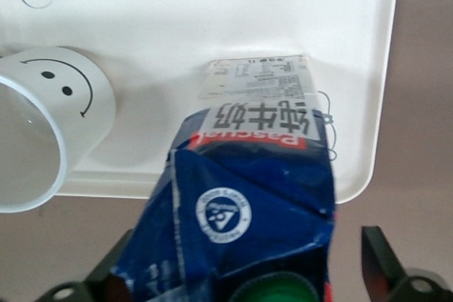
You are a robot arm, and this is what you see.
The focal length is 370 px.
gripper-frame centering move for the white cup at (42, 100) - 122mm to the left, 54mm up
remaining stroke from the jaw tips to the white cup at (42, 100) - 50mm
